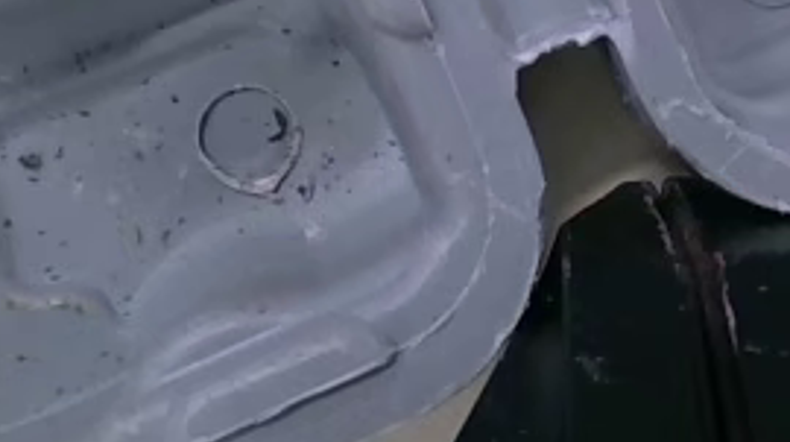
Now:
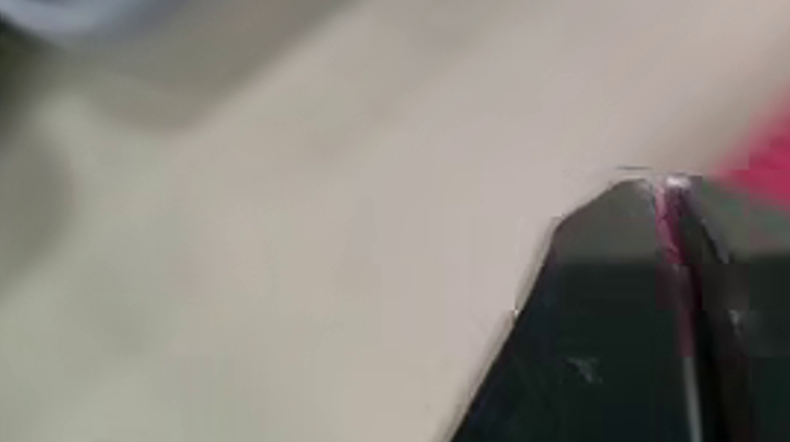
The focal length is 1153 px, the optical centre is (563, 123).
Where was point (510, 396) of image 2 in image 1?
on the gripper
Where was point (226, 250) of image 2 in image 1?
out of view
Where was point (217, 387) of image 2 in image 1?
out of view
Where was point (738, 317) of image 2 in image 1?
on the gripper
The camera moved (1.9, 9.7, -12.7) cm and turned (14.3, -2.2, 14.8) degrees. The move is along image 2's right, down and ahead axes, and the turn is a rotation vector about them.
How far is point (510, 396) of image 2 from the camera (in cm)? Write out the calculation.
Match in image 1: it moves with the camera, so can't triangulate
Depth by eye ≈ 6.9 cm
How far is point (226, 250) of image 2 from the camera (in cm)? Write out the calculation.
Match in image 1: out of view, so can't triangulate
Depth by eye ≈ 18.8 cm
